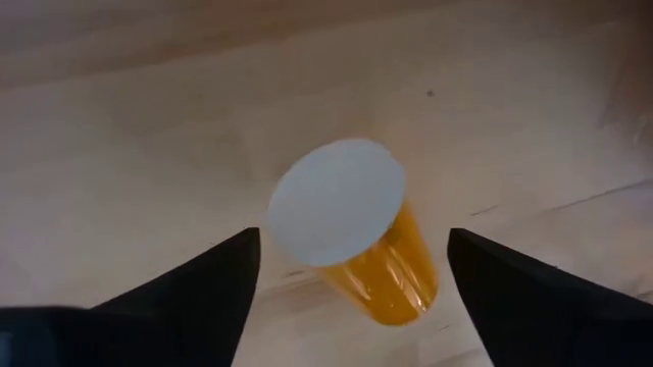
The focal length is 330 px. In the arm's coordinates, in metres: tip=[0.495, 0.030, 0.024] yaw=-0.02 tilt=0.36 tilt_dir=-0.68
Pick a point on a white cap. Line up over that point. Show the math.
White cap: at (337, 200)
Spot straight below the gripper: (359, 244)
Offset right in the image ≈ -0.007 m
Offset up in the image ≈ 0.018 m
Image right, in the arm's axes = (cos(yaw), sin(yaw)) = (cos(-0.02), sin(-0.02)) = (1.000, -0.020)
Image up, in the arm's axes = (-sin(yaw), cos(yaw)) = (0.020, 1.000)
Move = offset right × image right + offset up × image up = -0.007 × (1.000, -0.020) + 0.018 × (0.020, 1.000) = (-0.007, 0.018) m
New position = tip + move = (0.495, 0.030) + (-0.007, 0.018) = (0.488, 0.048) m
Distance to move = √((-0.007)² + 0.018²) = 0.019 m
Lined up before moving (within 0.02 m)? 0.019 < 0.02, so yes
